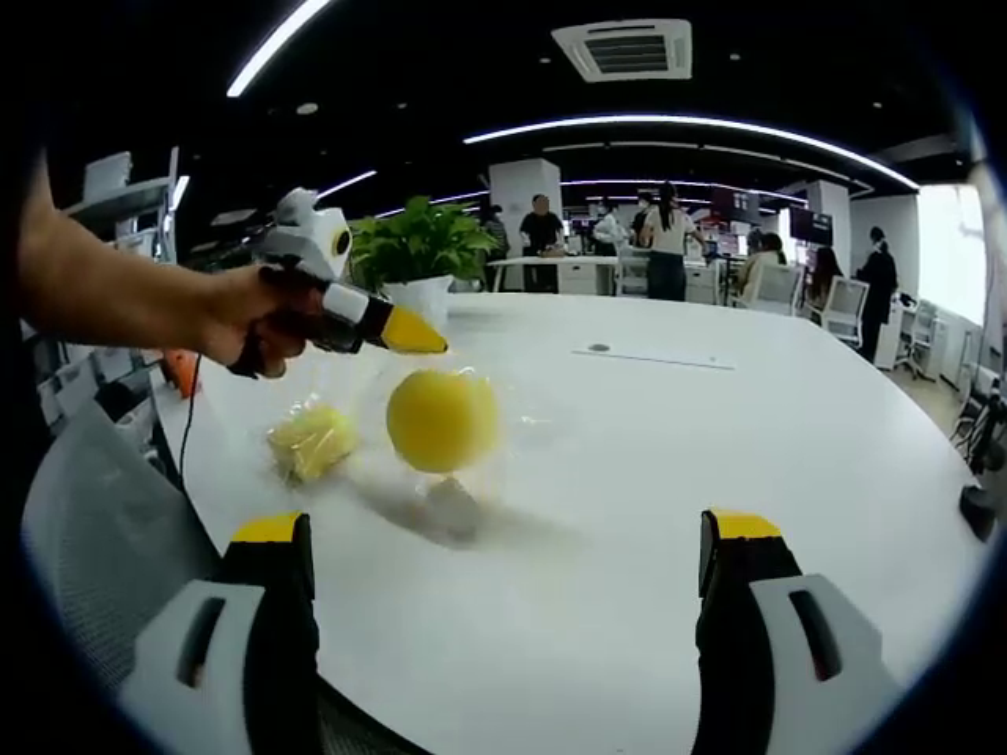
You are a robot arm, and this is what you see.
[request] The round yellow silicone sample: how wide?
[reply] 8.3 cm
[request] Which object, the round yellow silicone sample or the small round port, has more distance to the camera?
[reply] the small round port
[request] Quick one: the white table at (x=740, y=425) or the potted plant, which is farther out from the camera?
[reply] the potted plant
